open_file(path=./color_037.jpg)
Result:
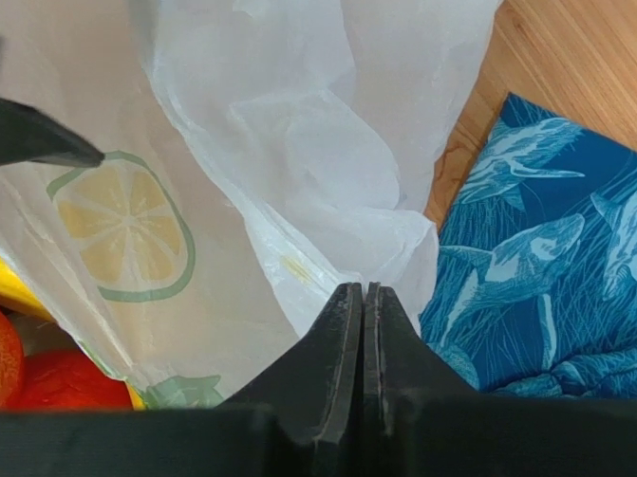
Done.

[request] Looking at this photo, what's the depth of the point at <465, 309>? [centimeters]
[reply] 33 cm
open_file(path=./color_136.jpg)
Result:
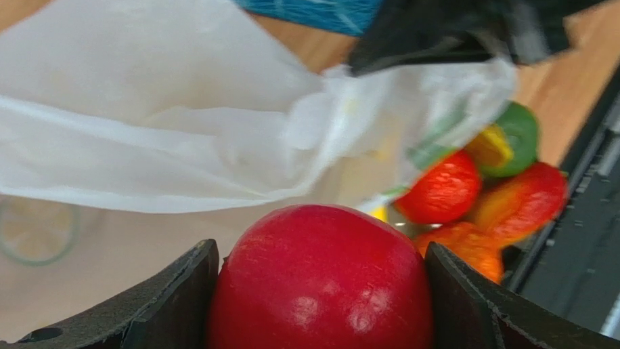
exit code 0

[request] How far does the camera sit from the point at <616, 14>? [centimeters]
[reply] 52 cm
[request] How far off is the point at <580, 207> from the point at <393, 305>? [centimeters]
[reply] 47 cm
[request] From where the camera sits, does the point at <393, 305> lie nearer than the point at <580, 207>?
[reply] yes
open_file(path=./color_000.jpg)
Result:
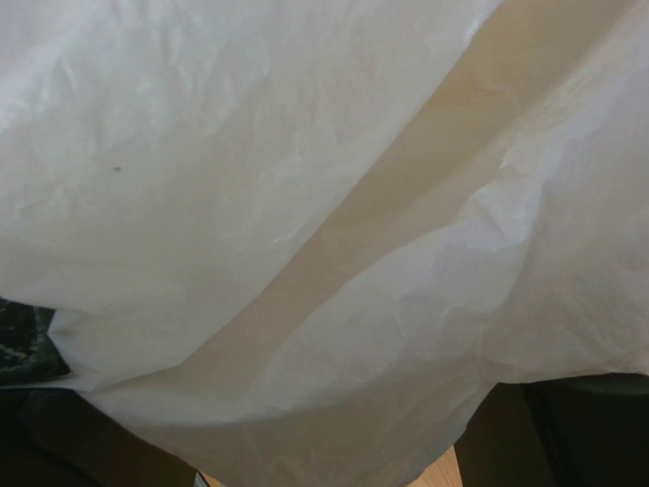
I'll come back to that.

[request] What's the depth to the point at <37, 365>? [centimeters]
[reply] 6 cm
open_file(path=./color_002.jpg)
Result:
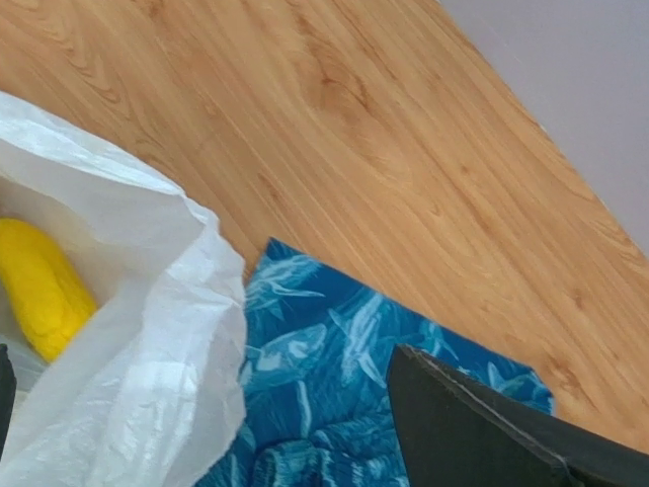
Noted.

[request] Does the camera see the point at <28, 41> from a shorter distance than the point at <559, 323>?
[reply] yes
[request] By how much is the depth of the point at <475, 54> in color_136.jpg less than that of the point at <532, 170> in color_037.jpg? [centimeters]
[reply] 10 cm
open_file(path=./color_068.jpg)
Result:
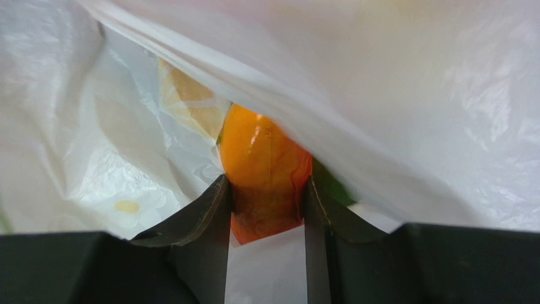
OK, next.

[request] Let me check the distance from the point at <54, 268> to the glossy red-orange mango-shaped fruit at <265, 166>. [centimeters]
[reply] 10 cm
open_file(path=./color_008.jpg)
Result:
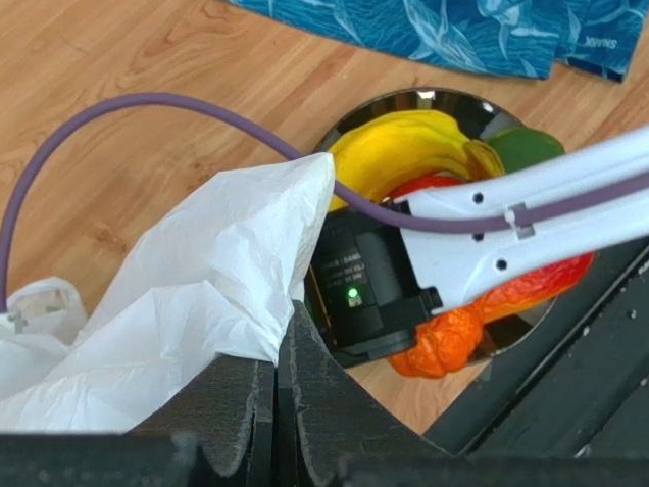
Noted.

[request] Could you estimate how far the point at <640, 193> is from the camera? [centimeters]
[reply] 30 cm
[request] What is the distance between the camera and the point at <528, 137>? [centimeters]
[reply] 51 cm
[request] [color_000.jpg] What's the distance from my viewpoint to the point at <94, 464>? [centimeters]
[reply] 7 cm
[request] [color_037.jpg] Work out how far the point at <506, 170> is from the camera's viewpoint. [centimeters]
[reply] 32 cm
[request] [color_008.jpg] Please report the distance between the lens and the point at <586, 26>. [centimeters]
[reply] 58 cm
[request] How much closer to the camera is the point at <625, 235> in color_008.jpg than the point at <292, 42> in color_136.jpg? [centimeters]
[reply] 12 cm
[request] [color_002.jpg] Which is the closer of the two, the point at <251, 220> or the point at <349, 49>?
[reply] the point at <251, 220>
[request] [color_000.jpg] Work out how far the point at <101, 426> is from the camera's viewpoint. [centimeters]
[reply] 7 cm
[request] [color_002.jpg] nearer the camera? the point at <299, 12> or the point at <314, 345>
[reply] the point at <314, 345>
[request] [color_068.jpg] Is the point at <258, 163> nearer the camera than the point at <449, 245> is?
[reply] no
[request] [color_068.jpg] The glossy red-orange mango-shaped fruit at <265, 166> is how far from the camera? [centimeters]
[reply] 12 cm
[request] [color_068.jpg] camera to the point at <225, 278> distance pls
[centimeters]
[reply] 11 cm
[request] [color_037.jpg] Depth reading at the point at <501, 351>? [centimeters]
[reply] 32 cm
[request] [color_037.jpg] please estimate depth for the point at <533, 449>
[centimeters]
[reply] 3 cm
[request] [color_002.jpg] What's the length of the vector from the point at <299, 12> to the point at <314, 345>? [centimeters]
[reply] 30 cm
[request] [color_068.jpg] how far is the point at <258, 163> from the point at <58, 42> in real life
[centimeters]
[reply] 13 cm
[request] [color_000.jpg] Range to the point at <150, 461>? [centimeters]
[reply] 9 cm
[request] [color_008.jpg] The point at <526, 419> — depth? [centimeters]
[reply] 55 cm
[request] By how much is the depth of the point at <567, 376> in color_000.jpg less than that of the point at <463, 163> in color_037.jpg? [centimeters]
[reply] 27 cm
